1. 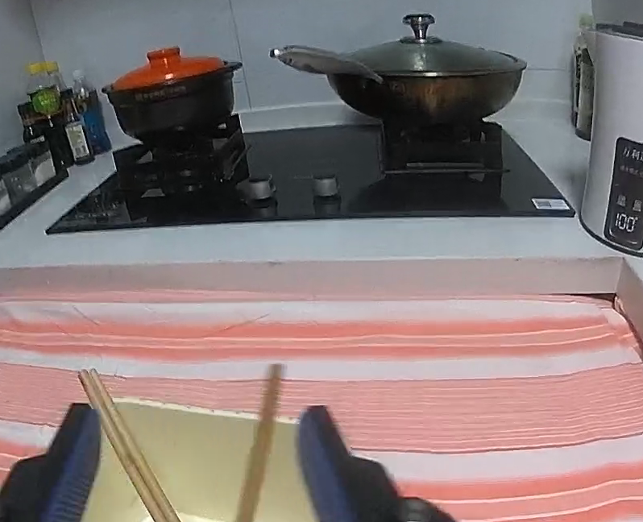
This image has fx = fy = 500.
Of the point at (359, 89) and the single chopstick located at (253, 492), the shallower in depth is the single chopstick located at (253, 492).
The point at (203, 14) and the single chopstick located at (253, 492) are 96.6 centimeters apart.
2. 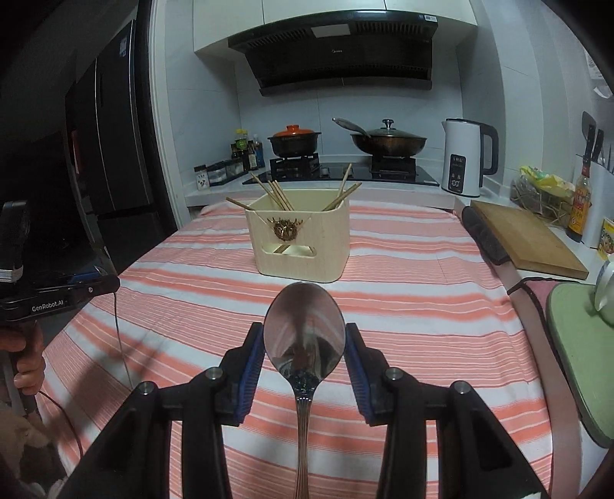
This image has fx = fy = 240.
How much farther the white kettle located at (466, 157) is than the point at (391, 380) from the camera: 45.2 centimeters.
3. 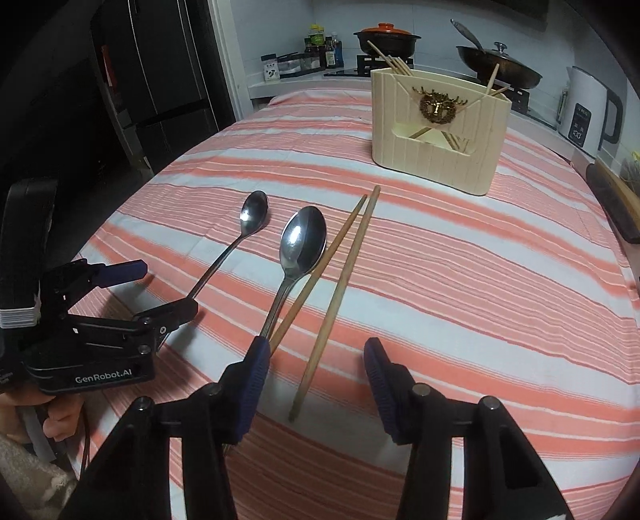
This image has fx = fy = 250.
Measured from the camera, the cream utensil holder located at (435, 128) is 20.4 centimeters away.
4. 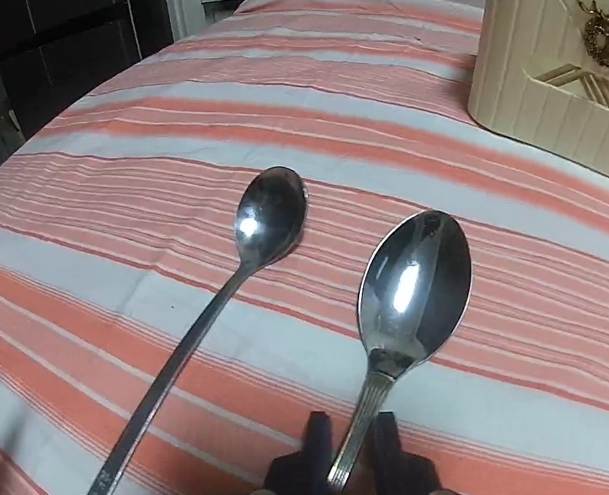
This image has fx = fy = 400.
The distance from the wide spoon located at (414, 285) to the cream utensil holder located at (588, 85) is 18.4 centimeters.
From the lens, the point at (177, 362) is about 14.0 centimeters away.
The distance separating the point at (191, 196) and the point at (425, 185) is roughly 12.5 centimeters.
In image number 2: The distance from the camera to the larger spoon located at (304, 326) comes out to 11.7 centimeters.
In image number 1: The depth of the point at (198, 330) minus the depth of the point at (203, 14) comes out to -42.7 centimeters.
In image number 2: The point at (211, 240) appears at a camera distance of 59.2 centimeters.
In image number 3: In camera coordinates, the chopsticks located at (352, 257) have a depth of 19.6 centimeters.
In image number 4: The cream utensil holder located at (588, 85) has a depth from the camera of 18.3 centimeters.
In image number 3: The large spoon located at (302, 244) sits 19.1 centimeters from the camera.
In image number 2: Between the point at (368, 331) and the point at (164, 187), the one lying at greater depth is the point at (164, 187).
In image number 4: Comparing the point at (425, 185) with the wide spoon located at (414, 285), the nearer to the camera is the wide spoon located at (414, 285).
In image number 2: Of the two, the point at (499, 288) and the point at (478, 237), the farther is the point at (478, 237).
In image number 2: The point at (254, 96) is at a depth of 110.0 centimeters.
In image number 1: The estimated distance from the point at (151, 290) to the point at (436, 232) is 34.5 centimeters.
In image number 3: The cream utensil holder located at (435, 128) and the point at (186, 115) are 104.4 centimeters apart.
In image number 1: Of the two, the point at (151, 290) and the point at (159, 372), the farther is the point at (151, 290).
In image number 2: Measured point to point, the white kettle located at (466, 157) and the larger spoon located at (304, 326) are 72.2 centimeters apart.
